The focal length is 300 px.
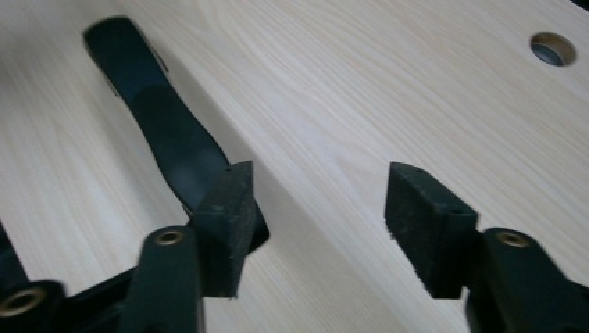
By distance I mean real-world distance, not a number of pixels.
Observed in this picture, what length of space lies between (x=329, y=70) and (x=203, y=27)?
5.68 inches

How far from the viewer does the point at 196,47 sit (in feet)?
1.020

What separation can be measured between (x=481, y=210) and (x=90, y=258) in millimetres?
315

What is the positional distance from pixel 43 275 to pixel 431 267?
271mm

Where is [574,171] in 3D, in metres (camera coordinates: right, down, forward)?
(0.253, 0.005, 0.270)

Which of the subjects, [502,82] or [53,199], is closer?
[53,199]

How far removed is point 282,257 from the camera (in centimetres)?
23.2

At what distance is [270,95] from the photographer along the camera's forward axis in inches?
11.46

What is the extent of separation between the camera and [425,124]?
11.19 inches

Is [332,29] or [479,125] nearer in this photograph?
[479,125]

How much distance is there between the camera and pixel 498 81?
1.011ft

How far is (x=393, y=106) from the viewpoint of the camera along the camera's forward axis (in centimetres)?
29.1

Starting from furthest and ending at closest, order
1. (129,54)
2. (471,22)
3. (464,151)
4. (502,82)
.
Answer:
(471,22), (502,82), (464,151), (129,54)

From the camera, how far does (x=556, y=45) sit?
0.332m

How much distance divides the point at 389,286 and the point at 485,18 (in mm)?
322

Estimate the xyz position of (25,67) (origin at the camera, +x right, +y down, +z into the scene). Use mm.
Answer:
(-263, -97, 294)

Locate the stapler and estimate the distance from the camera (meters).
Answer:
(167, 131), 0.220 meters

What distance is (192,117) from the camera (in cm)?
23.4
